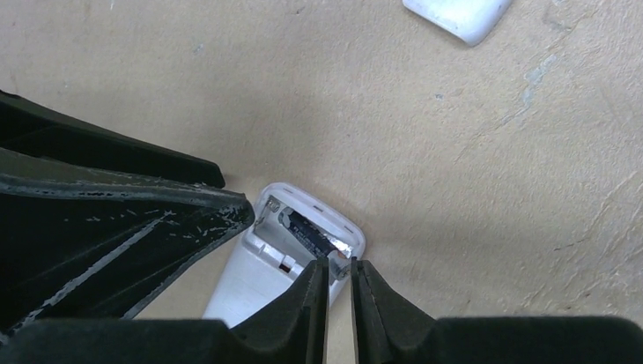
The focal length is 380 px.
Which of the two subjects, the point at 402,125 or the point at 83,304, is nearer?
the point at 83,304

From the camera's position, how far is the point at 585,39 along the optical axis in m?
0.135

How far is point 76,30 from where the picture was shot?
0.217 m

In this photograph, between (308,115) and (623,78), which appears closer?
(623,78)

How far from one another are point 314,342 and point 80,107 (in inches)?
8.10

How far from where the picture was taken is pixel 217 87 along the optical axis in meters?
0.192

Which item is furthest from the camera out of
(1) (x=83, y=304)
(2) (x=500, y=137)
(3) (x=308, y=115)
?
(3) (x=308, y=115)

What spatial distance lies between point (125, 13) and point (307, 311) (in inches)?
7.44

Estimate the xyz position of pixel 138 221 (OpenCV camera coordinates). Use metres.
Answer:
(-0.058, 0.013, 0.125)

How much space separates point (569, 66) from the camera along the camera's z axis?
13.8 cm

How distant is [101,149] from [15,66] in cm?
15.1

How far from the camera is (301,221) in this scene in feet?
0.563

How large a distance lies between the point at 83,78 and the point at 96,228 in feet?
0.459

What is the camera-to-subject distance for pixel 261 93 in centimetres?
18.4

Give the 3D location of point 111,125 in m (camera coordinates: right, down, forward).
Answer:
(-0.116, -0.031, 0.219)

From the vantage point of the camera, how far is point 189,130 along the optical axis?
20.1cm

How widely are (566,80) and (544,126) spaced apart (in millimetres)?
18

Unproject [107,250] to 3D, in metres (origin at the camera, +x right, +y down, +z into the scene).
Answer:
(-0.067, 0.022, 0.123)

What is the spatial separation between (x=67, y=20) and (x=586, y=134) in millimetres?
260

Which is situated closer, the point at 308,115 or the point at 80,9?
the point at 308,115

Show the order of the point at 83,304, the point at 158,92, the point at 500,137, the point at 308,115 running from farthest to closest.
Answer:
the point at 158,92, the point at 308,115, the point at 500,137, the point at 83,304

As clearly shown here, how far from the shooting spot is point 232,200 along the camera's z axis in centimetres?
14.4

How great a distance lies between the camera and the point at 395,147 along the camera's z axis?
16.6cm
